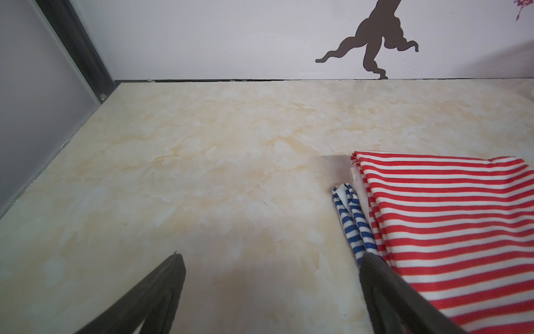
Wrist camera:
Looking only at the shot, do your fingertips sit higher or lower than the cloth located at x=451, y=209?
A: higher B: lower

B: lower

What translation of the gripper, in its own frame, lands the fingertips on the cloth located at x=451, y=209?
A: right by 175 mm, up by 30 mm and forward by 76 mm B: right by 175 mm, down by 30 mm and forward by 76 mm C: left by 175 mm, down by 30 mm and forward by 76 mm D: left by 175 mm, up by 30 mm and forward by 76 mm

B: right by 175 mm, down by 30 mm and forward by 76 mm

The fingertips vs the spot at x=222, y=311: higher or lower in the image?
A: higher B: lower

A: higher

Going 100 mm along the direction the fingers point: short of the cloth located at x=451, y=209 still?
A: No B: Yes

A: No

